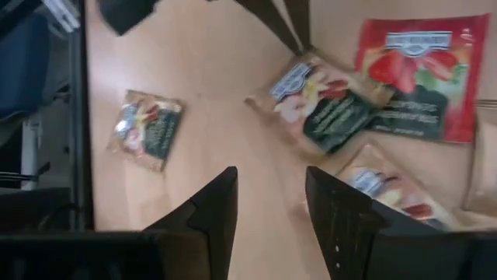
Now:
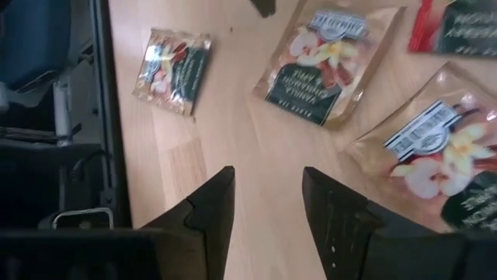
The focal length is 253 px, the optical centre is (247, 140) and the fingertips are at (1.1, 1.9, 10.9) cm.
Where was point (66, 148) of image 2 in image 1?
[32, 193]
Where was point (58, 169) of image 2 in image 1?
[24, 223]
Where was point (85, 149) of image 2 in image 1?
[52, 195]
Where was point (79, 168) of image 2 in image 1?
[45, 223]
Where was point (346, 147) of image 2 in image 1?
[297, 207]
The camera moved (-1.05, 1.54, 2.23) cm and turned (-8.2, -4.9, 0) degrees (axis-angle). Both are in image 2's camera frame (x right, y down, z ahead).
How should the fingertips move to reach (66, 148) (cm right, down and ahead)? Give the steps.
In image 1: (32, 193)
Lens distortion: too large to triangulate
Estimated depth ≈ 23.9 cm
Right of the camera ≈ -17.3 cm
Down from the camera ≈ 0.8 cm
Offset = (right, down, depth) − fingertips = (-17.3, 0.8, 23.9) − (1.1, 1.9, 10.9) = (-18.4, -1.1, 13.0) cm
Would the fingertips close on that exact spot? no
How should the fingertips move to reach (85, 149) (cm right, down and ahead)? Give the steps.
In image 1: (52, 195)
Lens distortion: small
Corrected for the turn = (52, 195) rotated by (8.2, 4.9, 0) degrees = (88, 156)
Parallax in y = 156 − 149 = 7 px, too small to triangulate
Estimated depth ≈ 24.7 cm
Right of the camera ≈ -16.0 cm
Down from the camera ≈ 1.0 cm
Offset = (right, down, depth) − fingertips = (-16.0, 1.0, 24.7) − (1.1, 1.9, 10.9) = (-17.1, -0.9, 13.8) cm
Would the fingertips close on that exact spot? no
